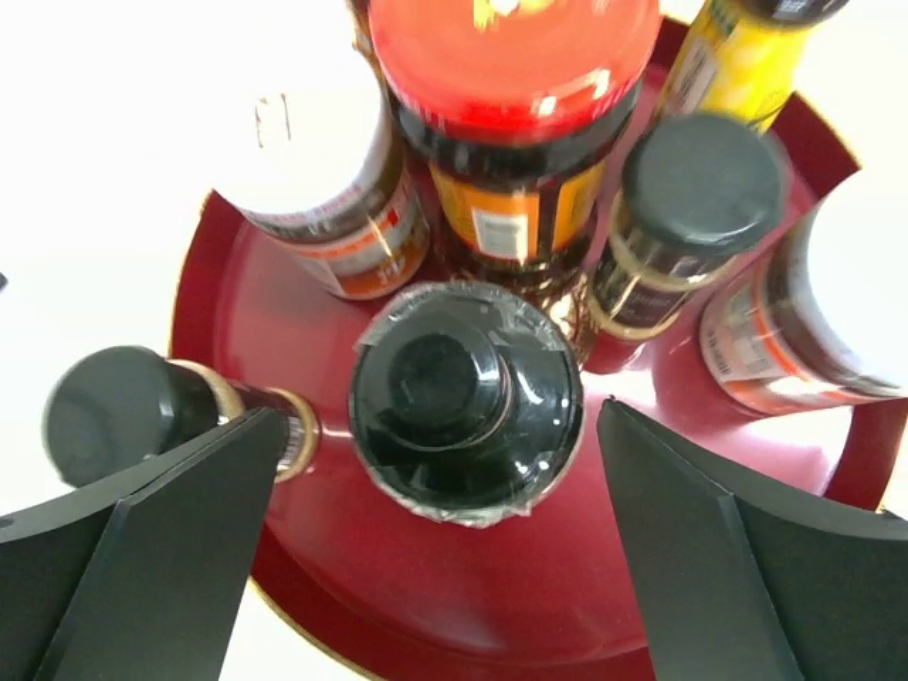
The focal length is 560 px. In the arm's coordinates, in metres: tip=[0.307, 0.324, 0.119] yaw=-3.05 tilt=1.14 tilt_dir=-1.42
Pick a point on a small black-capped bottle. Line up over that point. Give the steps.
Small black-capped bottle: pixel (468, 390)
Where the gripper would land: (437, 417)
Gap right in the image: about 0.013 m
Gap up in the image: about -0.001 m
Image right, in the arm's axes = (cos(yaw), sin(yaw)) = (cos(-3.05), sin(-3.05)) = (-0.996, -0.091)
Image up, in the arm's axes = (-sin(yaw), cos(yaw)) = (0.091, -0.996)
Move = gap right * image right + gap up * image up = 0.013 * (-0.996, -0.091) + (-0.001) * (0.091, -0.996) = (-0.013, 0.000) m
Goal = tip + move = (0.307, 0.324) + (-0.013, 0.000) = (0.294, 0.324) m
Length of the move = sqrt((-0.013)^2 + 0.000^2) = 0.013 m
Lined up before moving (within 0.02 m)? 0.013 < 0.02, so yes
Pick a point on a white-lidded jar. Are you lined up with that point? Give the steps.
White-lidded jar: pixel (309, 163)
Where the gripper would land: (437, 417)
Gap right in the image: about -0.037 m
Gap up in the image: about 0.076 m
Image right, in the arm's axes = (cos(yaw), sin(yaw)) = (cos(-3.05), sin(-3.05)) = (-0.996, -0.091)
Image up, in the arm's axes = (-sin(yaw), cos(yaw)) = (0.091, -0.996)
Move = gap right * image right + gap up * image up = -0.037 * (-0.996, -0.091) + 0.076 * (0.091, -0.996) = (0.044, -0.072) m
Goal = tip + move = (0.307, 0.324) + (0.044, -0.072) = (0.351, 0.252) m
Length of the move = sqrt(0.044^2 + (-0.072)^2) = 0.084 m
Lined up (within 0.02 m)? 0.084 >= 0.02, so no
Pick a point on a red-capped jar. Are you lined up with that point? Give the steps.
Red-capped jar: pixel (515, 92)
Where the gripper would land: (437, 417)
Gap right in the image: about 0.025 m
Gap up in the image: about 0.063 m
Image right, in the arm's axes = (cos(yaw), sin(yaw)) = (cos(-3.05), sin(-3.05)) = (-0.996, -0.091)
Image up, in the arm's axes = (-sin(yaw), cos(yaw)) = (0.091, -0.996)
Move = gap right * image right + gap up * image up = 0.025 * (-0.996, -0.091) + 0.063 * (0.091, -0.996) = (-0.019, -0.065) m
Goal = tip + move = (0.307, 0.324) + (-0.019, -0.065) = (0.288, 0.259) m
Length of the move = sqrt((-0.019)^2 + (-0.065)^2) = 0.068 m
Lined up (within 0.02 m)? 0.068 >= 0.02, so no
